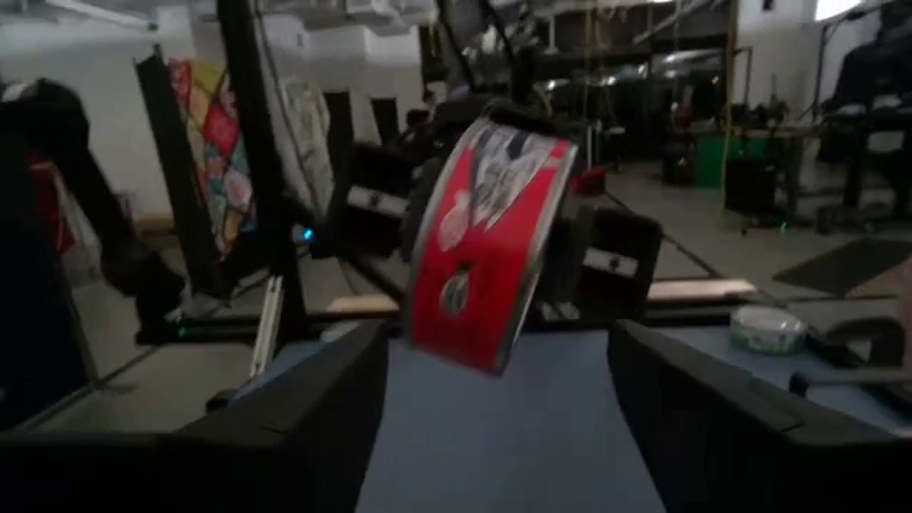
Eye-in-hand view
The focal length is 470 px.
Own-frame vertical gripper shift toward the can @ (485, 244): Up
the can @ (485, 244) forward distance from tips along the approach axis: 2 centimeters
